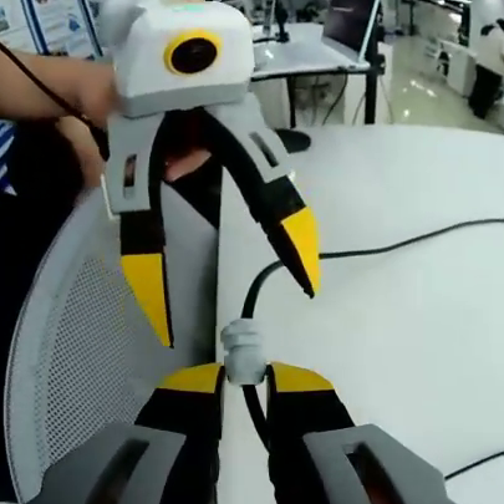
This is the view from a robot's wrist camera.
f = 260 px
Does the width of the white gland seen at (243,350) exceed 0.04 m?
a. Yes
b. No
b
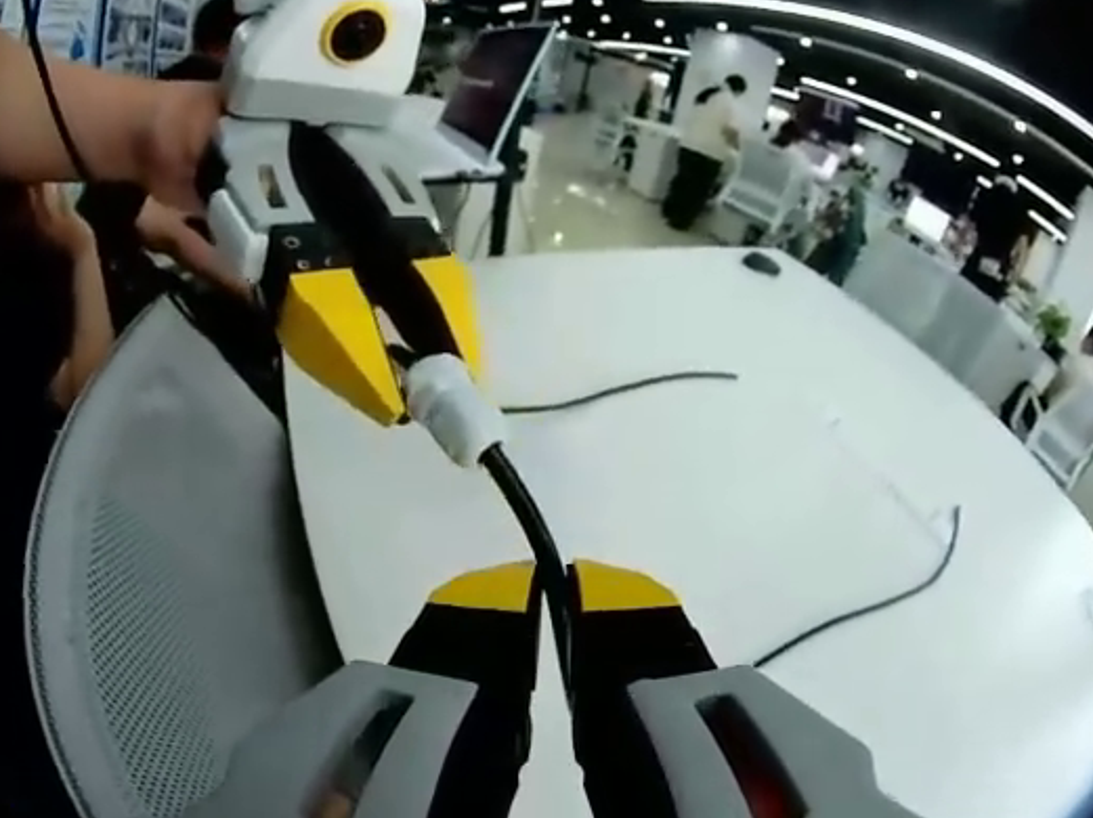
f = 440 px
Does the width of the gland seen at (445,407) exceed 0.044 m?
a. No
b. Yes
a
